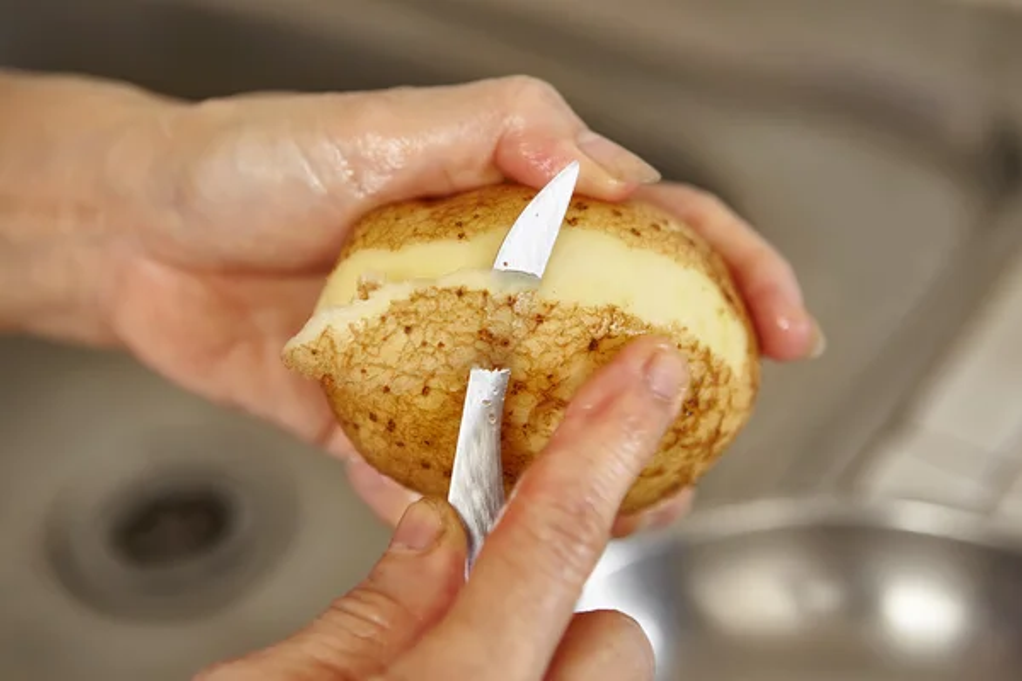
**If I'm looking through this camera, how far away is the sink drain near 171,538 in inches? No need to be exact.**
21 inches

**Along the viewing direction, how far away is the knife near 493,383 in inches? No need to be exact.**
13 inches

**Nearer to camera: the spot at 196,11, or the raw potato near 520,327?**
The raw potato near 520,327

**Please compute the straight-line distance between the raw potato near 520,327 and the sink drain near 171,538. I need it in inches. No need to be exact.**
9 inches

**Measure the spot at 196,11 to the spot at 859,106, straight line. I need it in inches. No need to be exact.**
10 inches

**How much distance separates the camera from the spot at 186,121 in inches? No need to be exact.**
18 inches

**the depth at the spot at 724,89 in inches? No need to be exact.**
23 inches

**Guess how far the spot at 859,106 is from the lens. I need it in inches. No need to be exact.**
23 inches

